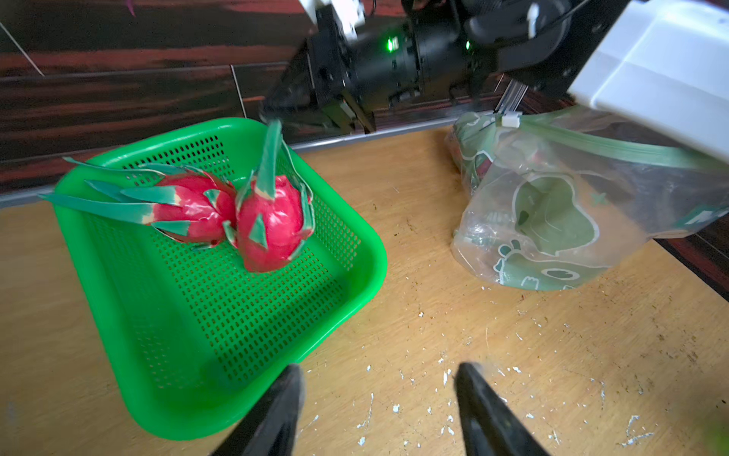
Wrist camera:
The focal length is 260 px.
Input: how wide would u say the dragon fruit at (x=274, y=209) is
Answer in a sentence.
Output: The width across the dragon fruit at (x=274, y=209) works out to 9 centimeters.
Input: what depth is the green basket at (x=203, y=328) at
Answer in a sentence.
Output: The distance from the camera to the green basket at (x=203, y=328) is 32 centimeters.
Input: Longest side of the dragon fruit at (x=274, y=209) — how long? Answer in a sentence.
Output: The estimated length of the dragon fruit at (x=274, y=209) is 17 centimeters.
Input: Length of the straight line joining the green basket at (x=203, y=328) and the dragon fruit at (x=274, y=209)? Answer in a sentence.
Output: As the crow flies, the green basket at (x=203, y=328) to the dragon fruit at (x=274, y=209) is 17 centimeters.
